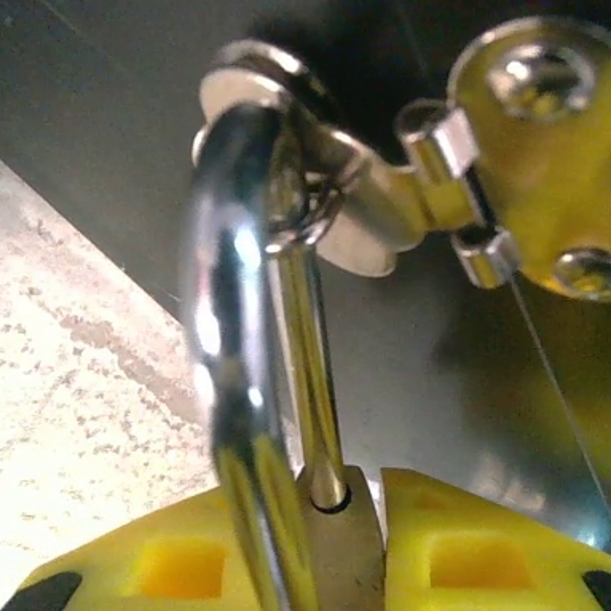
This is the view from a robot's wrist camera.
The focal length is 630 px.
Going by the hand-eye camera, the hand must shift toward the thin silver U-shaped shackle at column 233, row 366 up.
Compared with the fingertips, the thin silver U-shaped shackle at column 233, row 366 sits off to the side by 0.3 in to the left.
